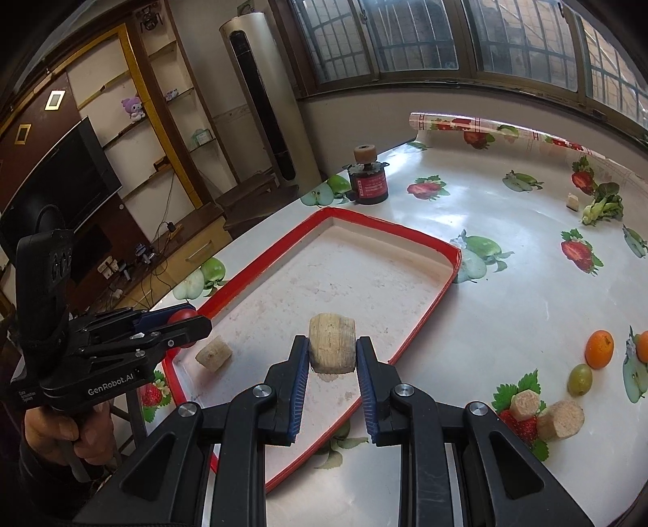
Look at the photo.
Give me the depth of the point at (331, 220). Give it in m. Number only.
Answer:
0.359
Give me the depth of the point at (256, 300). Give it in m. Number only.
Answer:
0.296
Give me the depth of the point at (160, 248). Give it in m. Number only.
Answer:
1.567
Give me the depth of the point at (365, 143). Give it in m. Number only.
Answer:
1.615
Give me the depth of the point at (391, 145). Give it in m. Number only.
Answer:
1.467
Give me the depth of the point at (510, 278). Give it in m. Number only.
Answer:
0.220
